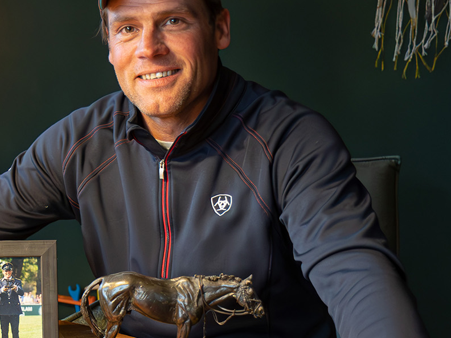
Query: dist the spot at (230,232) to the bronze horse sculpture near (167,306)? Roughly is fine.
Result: 0.3 metres
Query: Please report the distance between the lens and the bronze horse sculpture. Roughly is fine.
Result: 1.0 metres
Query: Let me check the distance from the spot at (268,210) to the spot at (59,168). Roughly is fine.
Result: 0.4 metres
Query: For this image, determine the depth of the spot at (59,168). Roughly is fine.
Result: 1.4 metres
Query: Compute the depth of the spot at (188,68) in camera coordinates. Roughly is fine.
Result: 1.2 metres
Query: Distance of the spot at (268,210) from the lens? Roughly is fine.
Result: 1.2 metres
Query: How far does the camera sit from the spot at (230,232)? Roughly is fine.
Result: 1.2 metres
